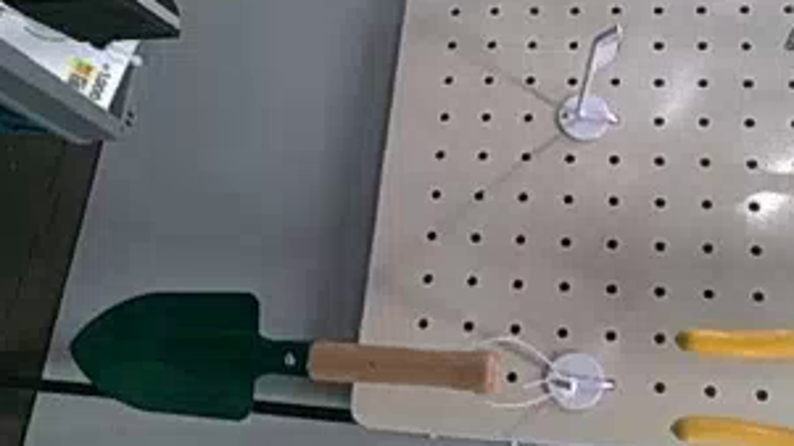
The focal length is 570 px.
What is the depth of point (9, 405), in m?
0.402
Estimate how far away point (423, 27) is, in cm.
42.1
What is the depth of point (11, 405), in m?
0.405
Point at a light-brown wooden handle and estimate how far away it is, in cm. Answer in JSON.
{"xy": [344, 362], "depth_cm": 26.4}
